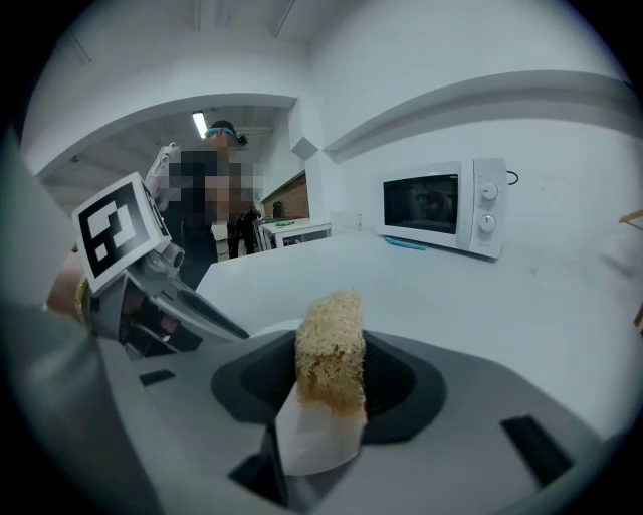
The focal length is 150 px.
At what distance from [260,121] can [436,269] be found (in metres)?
4.037

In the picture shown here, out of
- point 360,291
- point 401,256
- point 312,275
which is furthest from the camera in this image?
point 401,256

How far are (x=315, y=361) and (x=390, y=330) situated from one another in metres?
0.117

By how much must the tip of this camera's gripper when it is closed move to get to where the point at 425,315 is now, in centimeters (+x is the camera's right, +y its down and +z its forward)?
(14.0, 2.6, 6.7)

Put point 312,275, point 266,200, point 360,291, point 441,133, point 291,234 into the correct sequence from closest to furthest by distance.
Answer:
point 360,291 → point 312,275 → point 441,133 → point 291,234 → point 266,200

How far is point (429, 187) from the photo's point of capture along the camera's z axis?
36.6cm

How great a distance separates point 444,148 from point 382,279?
34.62 inches

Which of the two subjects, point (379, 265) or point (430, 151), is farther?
point (430, 151)

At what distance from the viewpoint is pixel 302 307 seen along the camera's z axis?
0.224 meters

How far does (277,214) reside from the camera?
11.729ft

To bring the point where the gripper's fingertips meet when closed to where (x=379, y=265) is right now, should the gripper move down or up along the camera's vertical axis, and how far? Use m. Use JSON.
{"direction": "up", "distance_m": 0.032}

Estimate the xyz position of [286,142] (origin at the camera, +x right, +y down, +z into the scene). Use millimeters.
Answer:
(-663, -1968, 2235)

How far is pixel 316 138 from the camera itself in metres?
1.283

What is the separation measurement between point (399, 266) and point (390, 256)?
6.4 centimetres

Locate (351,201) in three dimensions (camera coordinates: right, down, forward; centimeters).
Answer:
(24.7, -51.5, 138.5)

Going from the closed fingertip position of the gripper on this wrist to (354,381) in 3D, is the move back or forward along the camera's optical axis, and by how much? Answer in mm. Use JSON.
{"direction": "back", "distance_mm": 30}

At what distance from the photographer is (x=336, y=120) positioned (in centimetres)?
105.6

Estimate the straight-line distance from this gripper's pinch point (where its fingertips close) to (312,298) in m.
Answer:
0.142

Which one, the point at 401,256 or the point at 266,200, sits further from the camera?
the point at 266,200

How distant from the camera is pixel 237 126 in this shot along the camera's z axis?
7.968ft

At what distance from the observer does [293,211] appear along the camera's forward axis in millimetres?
2852

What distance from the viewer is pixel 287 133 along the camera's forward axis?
2136 mm

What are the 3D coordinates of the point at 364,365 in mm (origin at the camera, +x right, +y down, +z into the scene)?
(25, 70, 83)

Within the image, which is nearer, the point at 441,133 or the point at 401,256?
the point at 401,256

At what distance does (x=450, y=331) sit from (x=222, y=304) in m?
0.351

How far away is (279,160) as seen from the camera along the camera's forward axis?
104.06 inches

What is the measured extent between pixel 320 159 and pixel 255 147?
3218mm
